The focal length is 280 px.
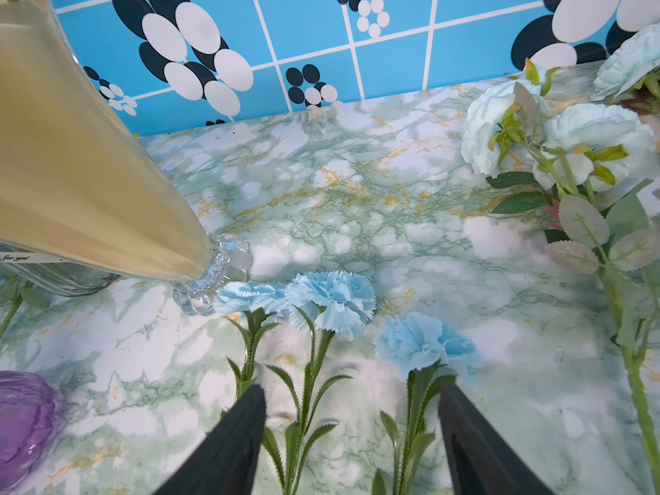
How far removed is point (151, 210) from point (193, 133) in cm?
34.3

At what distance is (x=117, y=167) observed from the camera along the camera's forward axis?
18.1 cm

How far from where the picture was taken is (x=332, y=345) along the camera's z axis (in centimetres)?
23.9

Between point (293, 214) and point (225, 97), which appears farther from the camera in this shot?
point (225, 97)

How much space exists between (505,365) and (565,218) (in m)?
0.108

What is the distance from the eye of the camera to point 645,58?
230 millimetres

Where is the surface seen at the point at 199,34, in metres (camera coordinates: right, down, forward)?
(-0.173, -0.266, 0.373)

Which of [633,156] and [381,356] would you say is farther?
[633,156]

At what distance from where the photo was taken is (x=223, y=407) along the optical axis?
24.4 centimetres

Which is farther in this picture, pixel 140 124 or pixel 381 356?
pixel 140 124

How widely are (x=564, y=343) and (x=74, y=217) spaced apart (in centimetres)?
33.2

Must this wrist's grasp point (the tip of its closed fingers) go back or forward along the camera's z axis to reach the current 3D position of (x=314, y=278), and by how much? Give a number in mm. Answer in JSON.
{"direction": "forward", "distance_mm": 117}

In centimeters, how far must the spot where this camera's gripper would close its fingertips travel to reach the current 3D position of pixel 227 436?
4.1

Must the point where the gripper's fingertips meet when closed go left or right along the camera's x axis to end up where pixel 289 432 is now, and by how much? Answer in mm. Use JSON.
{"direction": "left", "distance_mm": 32}

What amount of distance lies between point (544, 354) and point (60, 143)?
32.2 cm

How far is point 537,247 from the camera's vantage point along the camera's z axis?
0.227 metres

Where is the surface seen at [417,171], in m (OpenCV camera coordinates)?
(0.100, -0.079, 0.304)

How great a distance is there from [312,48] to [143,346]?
1.262 feet

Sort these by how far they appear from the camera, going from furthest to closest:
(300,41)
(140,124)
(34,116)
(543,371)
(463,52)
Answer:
(140,124)
(300,41)
(463,52)
(543,371)
(34,116)

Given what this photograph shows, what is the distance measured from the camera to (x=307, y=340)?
9.78 inches

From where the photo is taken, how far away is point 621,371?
17.4cm

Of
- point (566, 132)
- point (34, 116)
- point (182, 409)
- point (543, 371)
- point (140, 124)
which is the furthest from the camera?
point (140, 124)

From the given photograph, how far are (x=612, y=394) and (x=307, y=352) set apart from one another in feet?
0.704

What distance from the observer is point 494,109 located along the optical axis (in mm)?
234

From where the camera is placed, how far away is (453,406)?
0.268ft

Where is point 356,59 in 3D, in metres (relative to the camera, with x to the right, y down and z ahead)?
(0.036, -0.231, 0.358)

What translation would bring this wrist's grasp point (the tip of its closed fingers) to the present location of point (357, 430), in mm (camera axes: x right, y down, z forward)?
(15, 76, 109)
